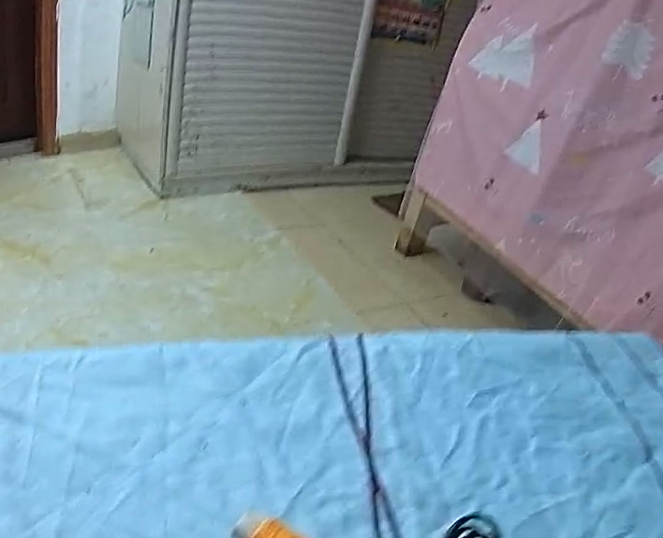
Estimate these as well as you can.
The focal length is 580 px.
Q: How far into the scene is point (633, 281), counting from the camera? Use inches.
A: Approx. 51.5 in.
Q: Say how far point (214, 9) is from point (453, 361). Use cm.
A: Approx. 179.7 cm.
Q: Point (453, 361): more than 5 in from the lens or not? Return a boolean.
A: True
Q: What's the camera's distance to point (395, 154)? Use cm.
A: Approx. 258.9 cm.
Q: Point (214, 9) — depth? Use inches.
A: Approx. 69.6 in.
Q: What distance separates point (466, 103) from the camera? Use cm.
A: Approx. 169.2 cm.
